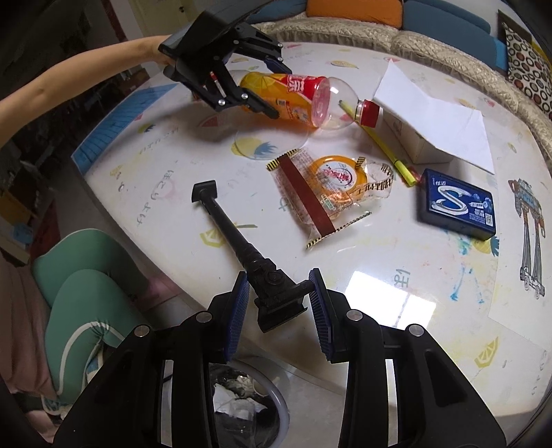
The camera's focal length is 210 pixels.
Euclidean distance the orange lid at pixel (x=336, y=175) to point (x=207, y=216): 13.0 cm
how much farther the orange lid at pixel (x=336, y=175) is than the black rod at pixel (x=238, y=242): 3.9 cm
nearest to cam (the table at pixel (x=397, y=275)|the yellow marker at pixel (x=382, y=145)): the table
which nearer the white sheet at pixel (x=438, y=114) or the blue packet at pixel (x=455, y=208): the blue packet
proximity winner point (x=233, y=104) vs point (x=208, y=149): point (x=233, y=104)
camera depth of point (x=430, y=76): 29.5 cm
